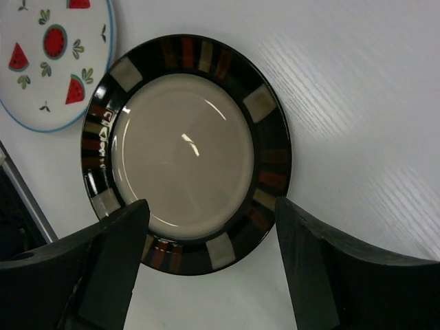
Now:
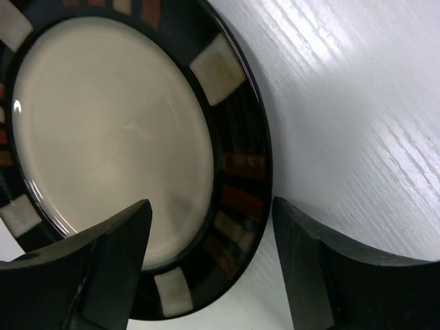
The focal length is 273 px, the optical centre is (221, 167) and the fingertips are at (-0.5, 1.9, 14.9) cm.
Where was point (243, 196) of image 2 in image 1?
[273, 177]
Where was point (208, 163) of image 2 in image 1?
[250, 161]
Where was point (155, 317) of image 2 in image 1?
[205, 271]
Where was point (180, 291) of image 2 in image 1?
[225, 249]
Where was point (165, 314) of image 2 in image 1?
[213, 267]
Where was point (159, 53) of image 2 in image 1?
[223, 94]
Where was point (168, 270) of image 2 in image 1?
[216, 236]
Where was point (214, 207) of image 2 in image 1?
[254, 187]
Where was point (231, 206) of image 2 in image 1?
[265, 183]
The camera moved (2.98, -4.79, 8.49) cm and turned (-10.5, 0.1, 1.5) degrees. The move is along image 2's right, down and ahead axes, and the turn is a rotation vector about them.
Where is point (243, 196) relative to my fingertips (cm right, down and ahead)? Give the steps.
Match in image 1: (273, 177)
Lens distortion: small
Without the rotation = (273, 177) rotated by (10.5, -0.1, -1.5) degrees = (273, 125)
Parallax in y = 125 − 196 = -71 px
Pixels from centre = 125 − 167 = -42 px
Depth = (focal length × move down − pixels from centre × move ahead) / parallax = (273 × (-4.79) − (-42) × 8.49) / (-71) = (-1307.67 − (-356.58)) / (-71) = -951.09 / (-71) = 13.4 cm
Right of the camera = (x − centre x) × depth / focal length = (243 − 221) × 13.4 / 273 = 1.1 cm
Down from the camera = (y − centre y) × depth / focal length = (196 − 167) × 13.4 / 273 = 1.4 cm
From the fingertips = (right, down, depth) − fingertips = (1.1, 1.4, 13.4) − (-0.5, 1.9, 14.9) = (1.6, -0.5, -1.5) cm
Between the fingers? maybe
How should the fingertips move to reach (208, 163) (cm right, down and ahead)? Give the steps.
Match in image 1: (250, 161)
Lens distortion: small
Without the rotation = (250, 161) rotated by (10.5, -0.1, -1.5) degrees = (249, 109)
Parallax in y = 109 − 163 = -54 px
Pixels from centre = 109 − 167 = -58 px
Depth = (focal length × move down − pixels from centre × move ahead) / parallax = (273 × (-4.79) − (-58) × 8.49) / (-54) = (-1307.67 − (-492.42)) / (-54) = -815.25 / (-54) = 15.1 cm
Right of the camera = (x − centre x) × depth / focal length = (208 − 221) × 15.1 / 273 = -0.7 cm
Down from the camera = (y − centre y) × depth / focal length = (163 − 167) × 15.1 / 273 = -0.2 cm
From the fingertips = (right, down, depth) − fingertips = (-0.7, -0.2, 15.1) − (-0.5, 1.9, 14.9) = (-0.2, -2.1, 0.2) cm
Between the fingers? no
